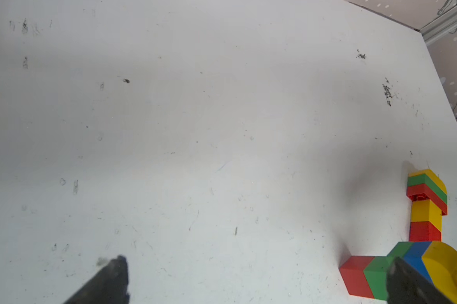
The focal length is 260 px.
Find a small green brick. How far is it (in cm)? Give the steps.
Position in the image: (419, 179)
Opposite edges: (409, 177), (446, 194)
Size in pixels = sqrt((446 - 409)**2 + (194 - 177)**2) = 41 px
Physical size ~ 7.0 cm
Depth = focal length * physical size / size in pixels = 260 * 7.0 / 41 = 44.4 cm
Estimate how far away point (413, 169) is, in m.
0.506
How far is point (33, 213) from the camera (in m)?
0.207
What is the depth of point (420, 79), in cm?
66.5
